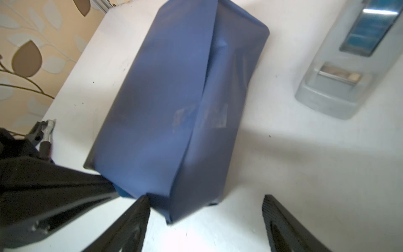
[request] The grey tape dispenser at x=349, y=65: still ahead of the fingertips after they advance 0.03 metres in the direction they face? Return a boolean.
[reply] True
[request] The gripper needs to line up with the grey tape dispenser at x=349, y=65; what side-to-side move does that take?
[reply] 4.5 inches to the right.
